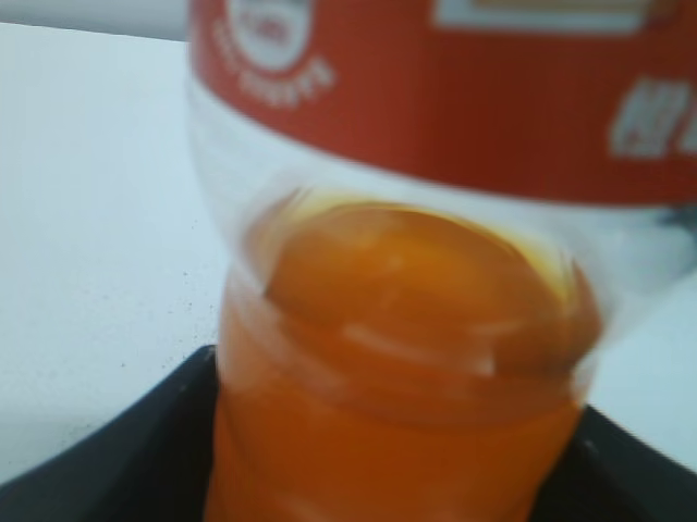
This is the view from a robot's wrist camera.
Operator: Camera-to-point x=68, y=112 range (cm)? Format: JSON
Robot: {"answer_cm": 30}
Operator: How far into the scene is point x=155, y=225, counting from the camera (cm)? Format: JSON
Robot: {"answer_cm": 23}
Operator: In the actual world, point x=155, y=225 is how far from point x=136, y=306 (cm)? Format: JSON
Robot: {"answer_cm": 5}
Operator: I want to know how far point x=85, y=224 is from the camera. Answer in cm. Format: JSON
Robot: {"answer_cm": 22}
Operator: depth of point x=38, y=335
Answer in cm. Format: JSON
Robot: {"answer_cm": 17}
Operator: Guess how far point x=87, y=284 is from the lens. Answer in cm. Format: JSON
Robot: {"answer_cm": 19}
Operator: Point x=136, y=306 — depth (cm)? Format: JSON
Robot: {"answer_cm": 19}
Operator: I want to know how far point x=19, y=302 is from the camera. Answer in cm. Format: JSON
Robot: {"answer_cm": 18}
